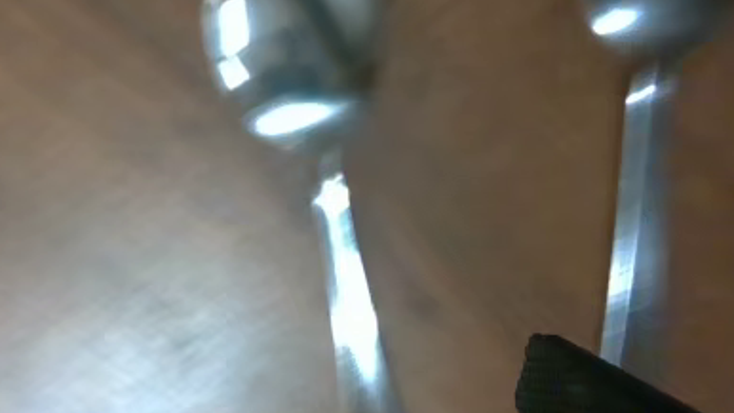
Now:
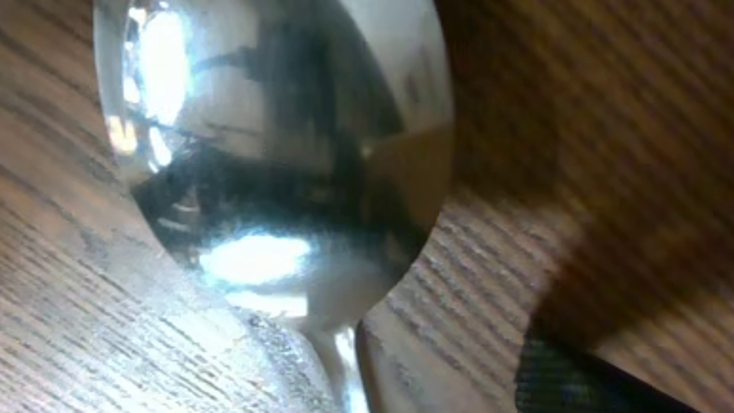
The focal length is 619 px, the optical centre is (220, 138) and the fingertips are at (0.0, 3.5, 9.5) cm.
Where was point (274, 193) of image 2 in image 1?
[294, 85]
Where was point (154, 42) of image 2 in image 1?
[228, 16]
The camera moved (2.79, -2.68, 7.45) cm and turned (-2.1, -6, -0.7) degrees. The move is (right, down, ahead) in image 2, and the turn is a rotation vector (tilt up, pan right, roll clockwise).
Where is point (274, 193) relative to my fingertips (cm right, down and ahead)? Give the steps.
Match in image 1: (294, 85)
Lens distortion: small
With the camera's turn undone = (294, 85) rotated by (2.1, 6, 0.7) degrees = (362, 62)
Disparity in y = 62 - 193 = -131 px
Pixels from centre = 62 - 138 = -76 px
Depth = (focal length · move down - pixels from centre · move ahead) / disparity = (619 · (-2.68) - (-76) · 7.45) / (-131) = (-1658.92 - (-566.2)) / (-131) = -1092.72 / (-131) = 8.3 cm
Right of the camera = (x - centre x) · depth / focal length = (274 - 220) · 8.3 / 619 = 0.7 cm
Down from the camera = (y - centre y) · depth / focal length = (193 - 138) · 8.3 / 619 = 0.7 cm
From the fingertips = (right, down, depth) - fingertips = (0.7, 0.7, 8.3) - (0.0, 3.5, 9.5) = (0.7, -2.8, -1.2) cm
Is that point where the fingertips would close? no
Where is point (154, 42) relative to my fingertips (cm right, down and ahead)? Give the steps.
Match in image 1: (228, 16)
Lens distortion: small
With the camera's turn undone = (228, 16) rotated by (2.1, 6, 0.7) degrees = (295, -8)
Disparity in x = 295 - 154 = 141 px
Pixels from centre = 295 - 220 = 75 px
Depth = (focal length · move right - pixels from centre · move ahead) / disparity = (619 · 2.79 - 75 · 7.45) / 141 = (1727.01 - 558.75) / 141 = 1168.26 / 141 = 8.3 cm
Right of the camera = (x - centre x) · depth / focal length = (154 - 220) · 8.3 / 619 = -0.9 cm
Down from the camera = (y - centre y) · depth / focal length = (42 - 138) · 8.3 / 619 = -1.3 cm
From the fingertips = (right, down, depth) - fingertips = (-0.9, -1.3, 8.3) - (0.0, 3.5, 9.5) = (-0.9, -4.8, -1.2) cm
Is that point where the fingertips would close? no
